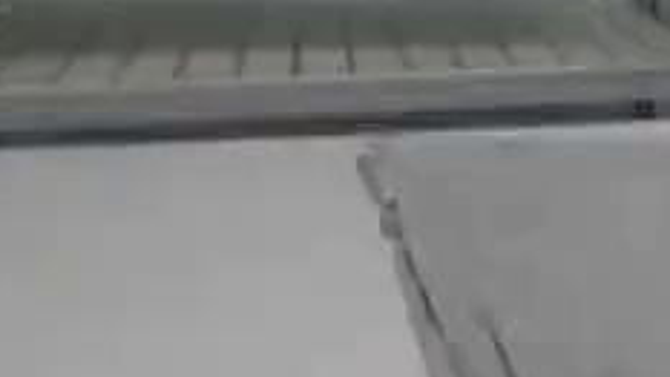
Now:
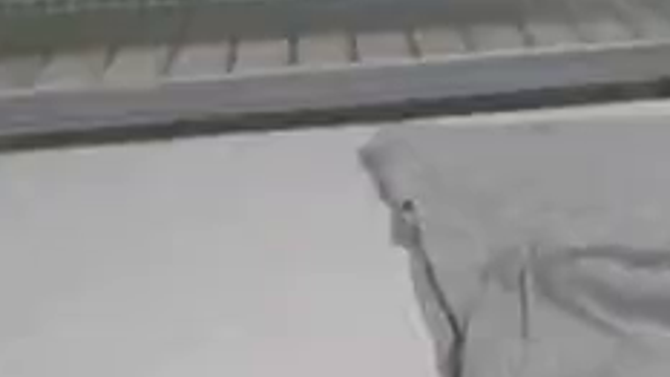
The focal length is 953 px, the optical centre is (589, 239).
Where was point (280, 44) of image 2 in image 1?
[285, 54]
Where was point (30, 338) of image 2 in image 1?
[98, 299]
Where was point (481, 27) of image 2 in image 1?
[469, 45]
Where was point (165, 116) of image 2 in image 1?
[178, 116]
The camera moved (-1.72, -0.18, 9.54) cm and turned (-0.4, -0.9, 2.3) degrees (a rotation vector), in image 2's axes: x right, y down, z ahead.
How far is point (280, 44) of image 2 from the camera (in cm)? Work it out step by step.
In image 1: (285, 54)
Lens distortion: small
With the camera's turn undone = (285, 54) rotated by (0.4, 0.9, -2.3) degrees = (294, 60)
Shift in y = 60 - 44 = 16 px
Pixels from centre = 60 - 239 = -179 px
Depth = (focal length * move down - pixels from centre * move ahead) / shift = (953 * (-0.18) - (-179) * 9.54) / 16 = (-171.54 - (-1707.66)) / 16 = 1536.12 / 16 = 96.0 cm
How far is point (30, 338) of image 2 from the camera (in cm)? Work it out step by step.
In image 1: (98, 299)
Lens distortion: small
With the camera's turn undone = (98, 299) rotated by (0.4, 0.9, -2.3) degrees = (120, 311)
Shift in x = 120 - 30 = 90 px
Pixels from centre = 120 - 589 = -469 px
Depth = (focal length * move right - pixels from centre * move ahead) / shift = (953 * (-1.72) - (-469) * 9.54) / 90 = (-1639.16 - (-4474.26)) / 90 = 2835.1 / 90 = 31.5 cm
